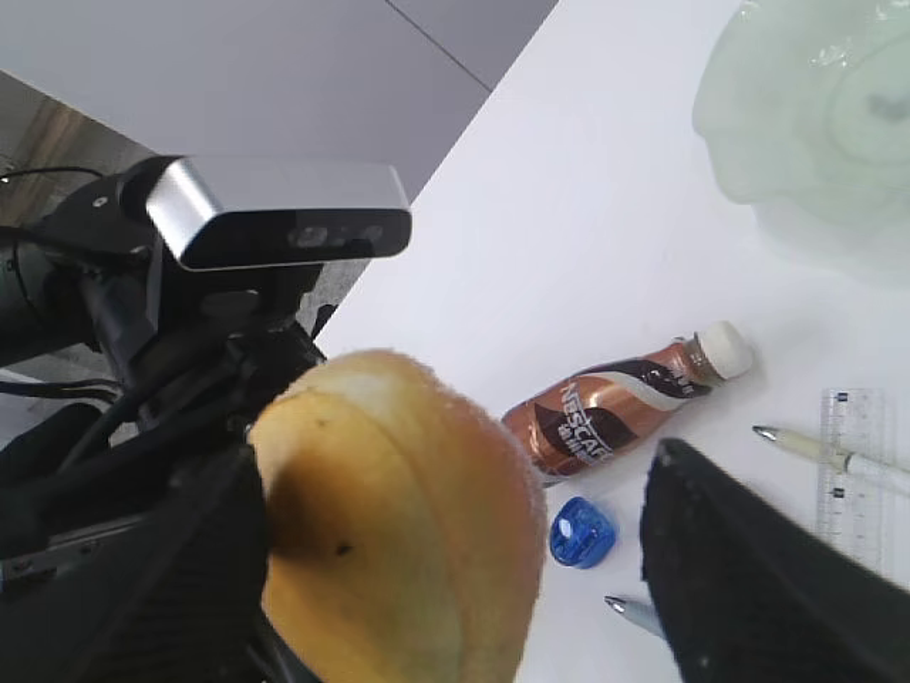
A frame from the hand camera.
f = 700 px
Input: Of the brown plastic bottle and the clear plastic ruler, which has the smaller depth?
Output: the clear plastic ruler
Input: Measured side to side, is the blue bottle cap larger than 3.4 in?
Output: no
